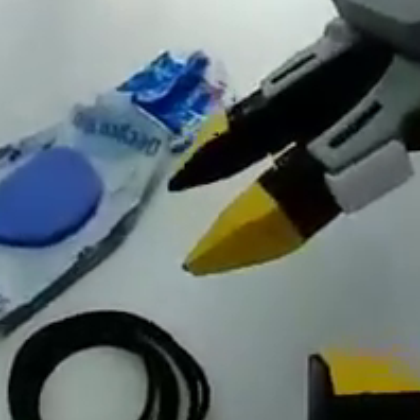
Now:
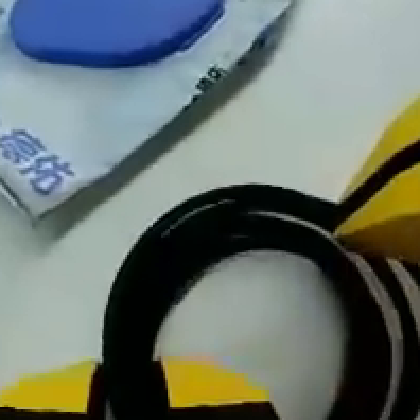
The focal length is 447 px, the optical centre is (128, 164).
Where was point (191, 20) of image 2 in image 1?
[78, 216]
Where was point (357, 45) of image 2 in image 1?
[186, 222]
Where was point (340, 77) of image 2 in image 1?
[170, 244]
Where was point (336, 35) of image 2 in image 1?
[172, 217]
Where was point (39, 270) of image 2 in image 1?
out of view
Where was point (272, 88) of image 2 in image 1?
[125, 254]
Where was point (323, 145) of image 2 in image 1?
[154, 285]
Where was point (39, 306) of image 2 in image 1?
out of view
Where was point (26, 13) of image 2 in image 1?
out of view
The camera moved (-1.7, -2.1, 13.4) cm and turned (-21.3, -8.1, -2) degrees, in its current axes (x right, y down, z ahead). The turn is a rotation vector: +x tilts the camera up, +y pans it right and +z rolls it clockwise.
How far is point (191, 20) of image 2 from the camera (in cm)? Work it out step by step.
In image 1: (78, 216)
Lens distortion: too large to triangulate
Depth ~ 17.5 cm
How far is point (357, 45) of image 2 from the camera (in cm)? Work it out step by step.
In image 1: (186, 222)
Lens distortion: too large to triangulate
Depth ~ 18.8 cm
